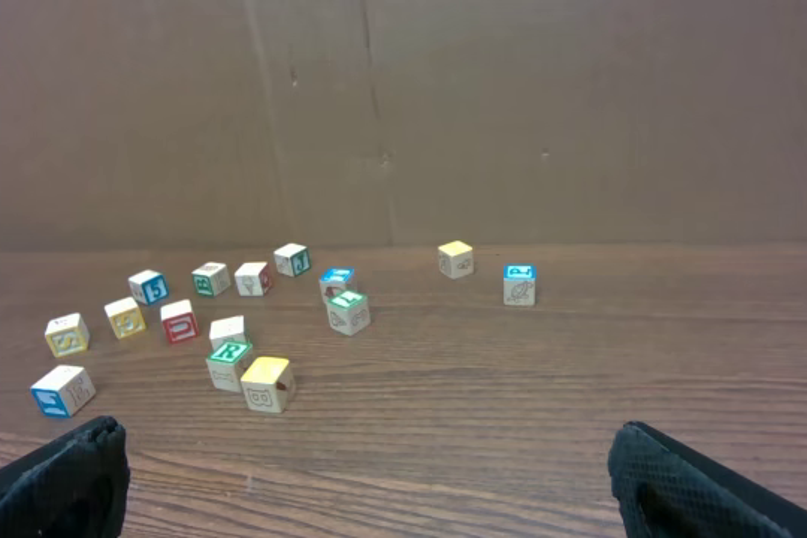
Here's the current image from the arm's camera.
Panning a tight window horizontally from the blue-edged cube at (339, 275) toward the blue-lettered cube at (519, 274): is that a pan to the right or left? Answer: right
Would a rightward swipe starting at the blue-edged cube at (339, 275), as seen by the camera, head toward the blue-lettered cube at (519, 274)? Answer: yes
